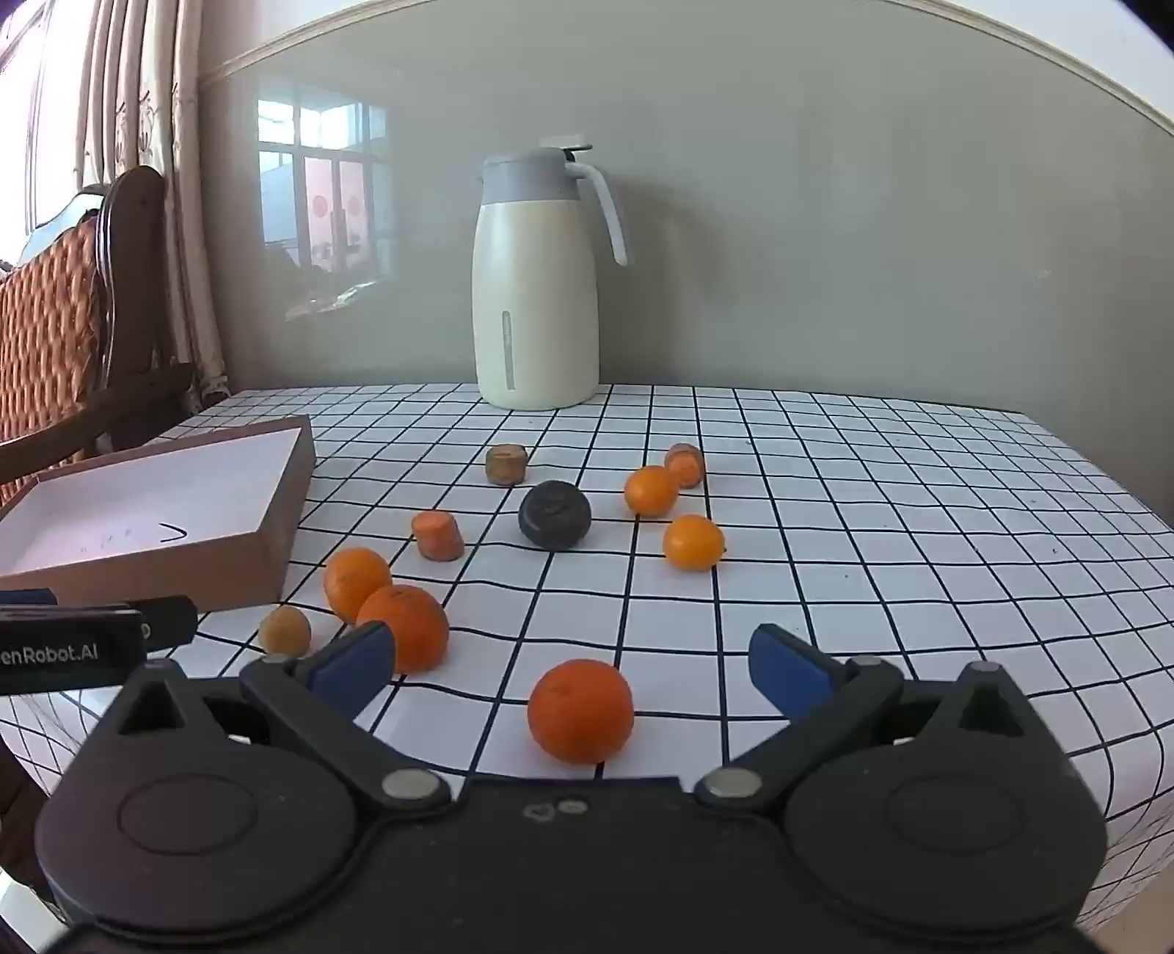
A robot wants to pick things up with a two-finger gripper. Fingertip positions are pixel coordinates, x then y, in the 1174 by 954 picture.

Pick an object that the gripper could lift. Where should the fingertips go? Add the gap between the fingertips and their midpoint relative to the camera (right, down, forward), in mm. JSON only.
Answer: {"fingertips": [[401, 574], [472, 522]], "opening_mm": 65, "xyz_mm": [-82, 28, 318]}

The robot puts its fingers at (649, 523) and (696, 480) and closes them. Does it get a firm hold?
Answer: No

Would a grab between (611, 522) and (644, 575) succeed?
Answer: No

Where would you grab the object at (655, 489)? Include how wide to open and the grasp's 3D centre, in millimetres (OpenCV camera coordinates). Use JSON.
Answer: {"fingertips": [[594, 511], [702, 498]], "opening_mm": 74, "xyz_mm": [47, 3, 353]}

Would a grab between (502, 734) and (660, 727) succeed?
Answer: Yes

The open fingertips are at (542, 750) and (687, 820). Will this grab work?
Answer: No

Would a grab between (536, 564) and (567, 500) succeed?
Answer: Yes

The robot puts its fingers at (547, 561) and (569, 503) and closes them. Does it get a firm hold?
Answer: Yes

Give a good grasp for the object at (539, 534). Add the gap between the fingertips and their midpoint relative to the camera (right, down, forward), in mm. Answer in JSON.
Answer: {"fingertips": [[509, 522], [606, 522]], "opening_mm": 60, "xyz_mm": [-12, 14, 336]}

